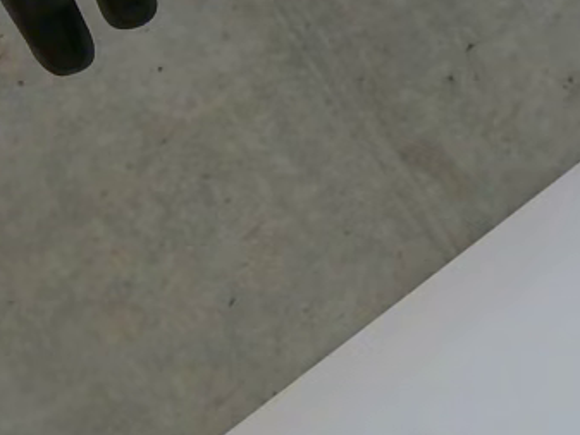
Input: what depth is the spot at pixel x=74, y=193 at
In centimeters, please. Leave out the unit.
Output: 63.0
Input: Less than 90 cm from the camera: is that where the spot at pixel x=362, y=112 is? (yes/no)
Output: yes
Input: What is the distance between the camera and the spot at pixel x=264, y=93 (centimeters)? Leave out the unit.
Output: 65.3
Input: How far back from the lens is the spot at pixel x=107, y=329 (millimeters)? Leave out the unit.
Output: 638
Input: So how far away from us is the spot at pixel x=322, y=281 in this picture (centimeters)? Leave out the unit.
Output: 66.8
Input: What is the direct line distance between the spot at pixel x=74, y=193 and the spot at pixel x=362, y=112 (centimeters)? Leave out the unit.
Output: 28.3
